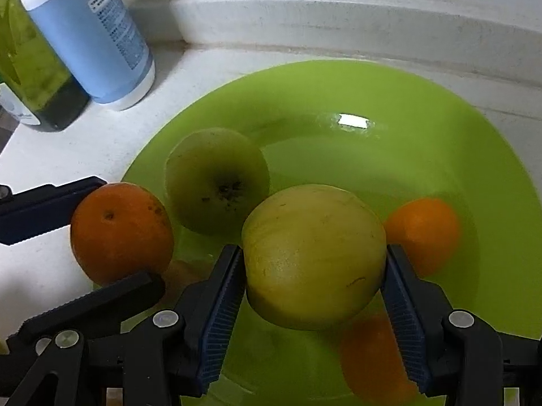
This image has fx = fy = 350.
> Going left to right through the image, is the green apple seen at (217, 173) the first of the green apple seen at (217, 173) and the big yellow-green round fruit seen at (314, 245) you would count?
yes
> If I crop a thin strip at a time from the left side, which of the big yellow-green round fruit seen at (314, 245) or the larger orange seen at (120, 232) stays in the picture longer?
the big yellow-green round fruit
> If a ripple spread out evenly in all directions from the camera, which object would it pass second, the green soap bottle seen at (38, 76) or the green apple seen at (217, 173)?
the green soap bottle
> If the green apple seen at (217, 173) and the green soap bottle seen at (38, 76) traded places, would the green soap bottle seen at (38, 76) then be on the left or right of the green apple seen at (217, 173) in the photo?
right
> Assuming x increases rightward, does the larger orange seen at (120, 232) have a larger x-coordinate than the image's centre pixel?
no
> Assuming they are the same real size, which would fill less of this camera's frame, the larger orange seen at (120, 232) or the green soap bottle seen at (38, 76)?
the green soap bottle
